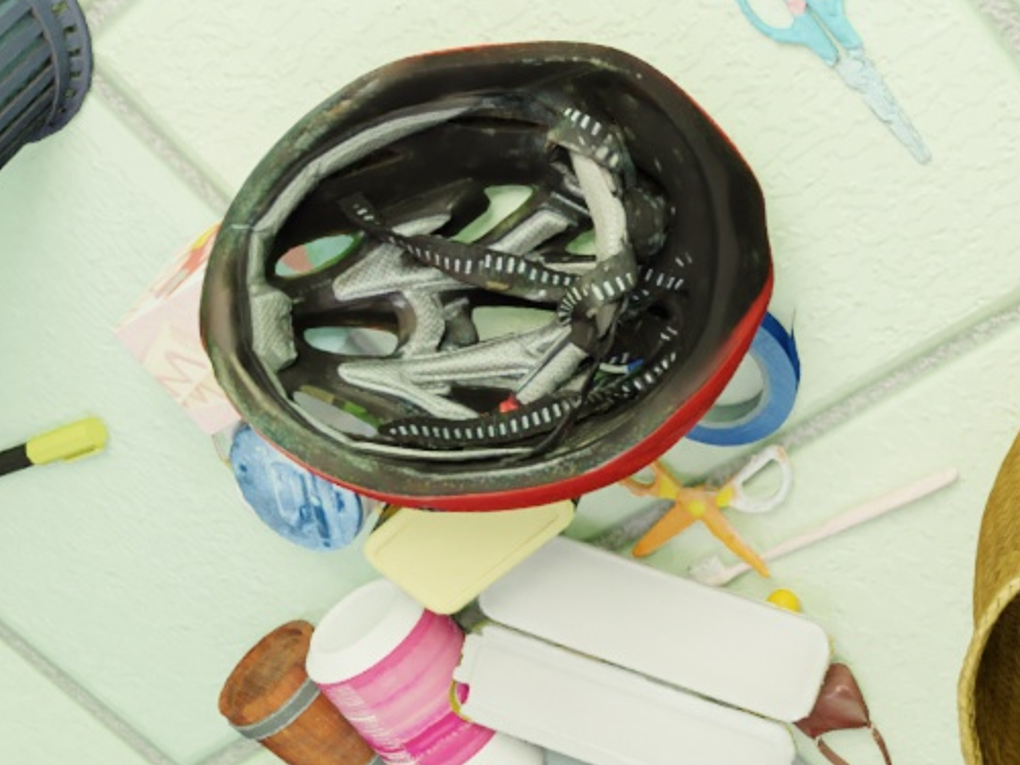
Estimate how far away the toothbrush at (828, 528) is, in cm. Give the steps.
Opposite edges: (697, 579), (952, 470)
True size across the view ≈ 15.8 cm
Size in pixels = √((952 − 697)² + (579 − 470)²) = 277 px
Focal length ≈ 1870 px
Distance from the camera = focal length × true size / size in pixels = 1870 × 15.8 / 277 = 106.7 cm
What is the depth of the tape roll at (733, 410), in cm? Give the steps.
Opposite edges: (778, 315), (697, 443)
True size across the view ≈ 8.1 cm
Size in pixels = √((778 − 697)² + (443 − 315)²) = 151 px
Distance from the camera = focal length × true size / size in pixels = 1870 × 8.1 / 151 = 100.3 cm
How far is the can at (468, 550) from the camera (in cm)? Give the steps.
Opposite edges: (369, 535), (569, 525)
True size across the view ≈ 11.0 cm
Size in pixels = √((569 − 369)² + (535 − 525)²) = 200 px
Distance from the camera = focal length × true size / size in pixels = 1870 × 11.0 / 200 = 102.8 cm
